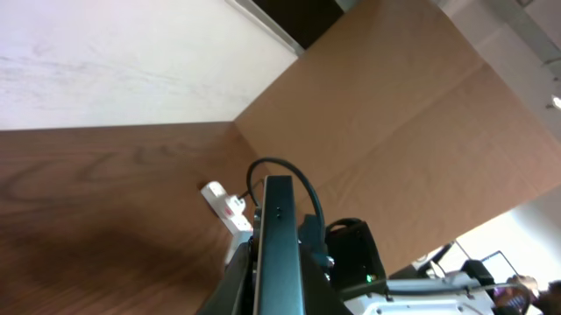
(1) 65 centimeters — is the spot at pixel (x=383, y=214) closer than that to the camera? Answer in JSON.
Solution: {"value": false}
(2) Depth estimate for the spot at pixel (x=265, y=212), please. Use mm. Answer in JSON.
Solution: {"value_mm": 90}
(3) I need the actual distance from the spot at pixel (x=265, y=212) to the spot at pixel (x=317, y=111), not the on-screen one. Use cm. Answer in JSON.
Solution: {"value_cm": 95.7}
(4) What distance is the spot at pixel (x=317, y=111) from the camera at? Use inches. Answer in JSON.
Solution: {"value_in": 40.2}
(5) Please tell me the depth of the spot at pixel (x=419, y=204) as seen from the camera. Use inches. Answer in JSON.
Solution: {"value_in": 36.7}
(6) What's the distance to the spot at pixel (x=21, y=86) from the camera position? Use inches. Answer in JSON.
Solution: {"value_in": 15.4}
